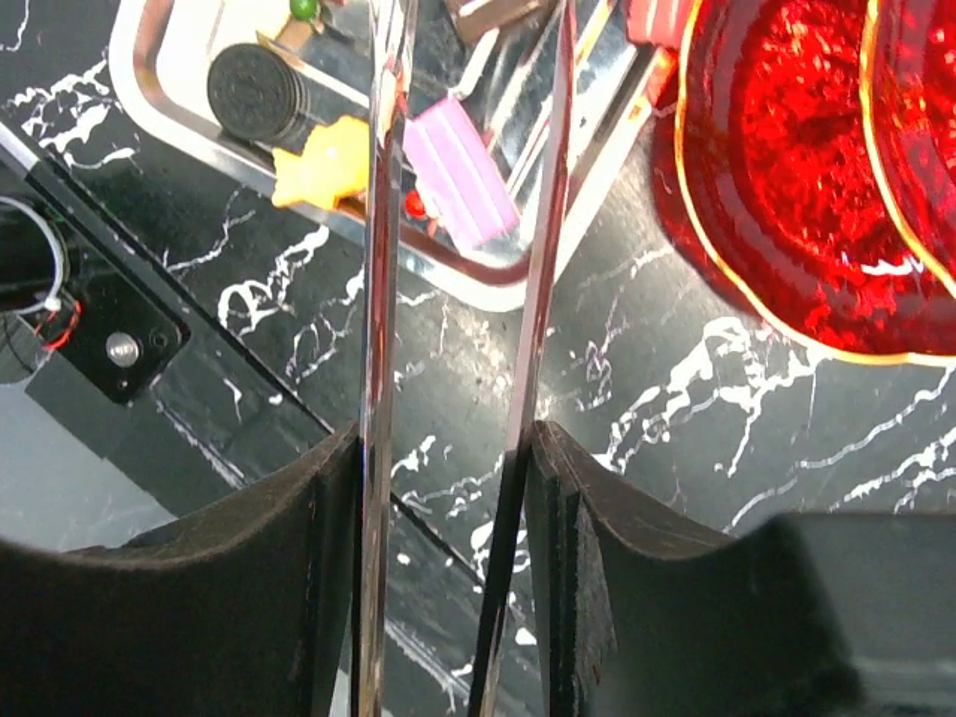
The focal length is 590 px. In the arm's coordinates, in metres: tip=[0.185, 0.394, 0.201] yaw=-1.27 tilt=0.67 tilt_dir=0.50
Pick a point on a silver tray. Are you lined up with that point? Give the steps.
Silver tray: at (165, 44)
Where the gripper would land if lowered vertically: (506, 321)
Gap right in the picture ≈ -0.180 m
Gap up in the picture ≈ 0.142 m
Picture right, in the arm's axes = (cos(yaw), sin(yaw)) = (cos(-1.27), sin(-1.27)) = (0.296, -0.955)
Picture up, in the arm's axes = (-sin(yaw), cos(yaw)) = (0.955, 0.296)
Move = gap right * picture right + gap up * picture up = -0.180 * (0.296, -0.955) + 0.142 * (0.955, 0.296) = (0.082, 0.214) m
Target = tip + move = (0.185, 0.394) + (0.082, 0.214) = (0.267, 0.608) m
Length of the move = sqrt(0.082^2 + 0.214^2) = 0.229 m
Lined up (within 0.02 m)? 0.229 >= 0.02, so no
